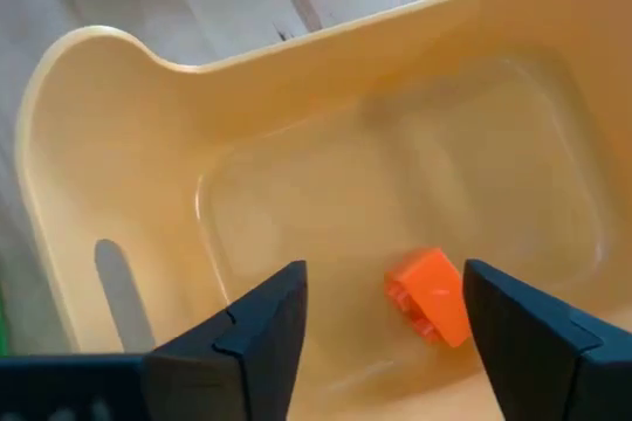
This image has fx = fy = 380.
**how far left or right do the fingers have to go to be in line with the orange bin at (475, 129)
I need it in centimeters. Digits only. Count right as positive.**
4.9

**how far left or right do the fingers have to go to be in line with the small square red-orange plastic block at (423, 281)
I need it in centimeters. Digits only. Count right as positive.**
1.6

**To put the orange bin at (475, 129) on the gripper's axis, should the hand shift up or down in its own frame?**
up

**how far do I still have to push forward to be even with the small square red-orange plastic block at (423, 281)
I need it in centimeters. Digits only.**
2.9

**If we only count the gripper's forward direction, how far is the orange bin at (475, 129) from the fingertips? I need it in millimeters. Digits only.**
91

